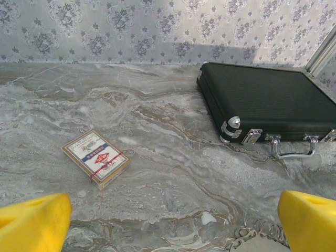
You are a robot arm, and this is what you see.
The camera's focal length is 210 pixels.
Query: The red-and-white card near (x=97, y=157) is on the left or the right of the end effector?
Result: left
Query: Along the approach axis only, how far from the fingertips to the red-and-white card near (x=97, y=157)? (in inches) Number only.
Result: 7
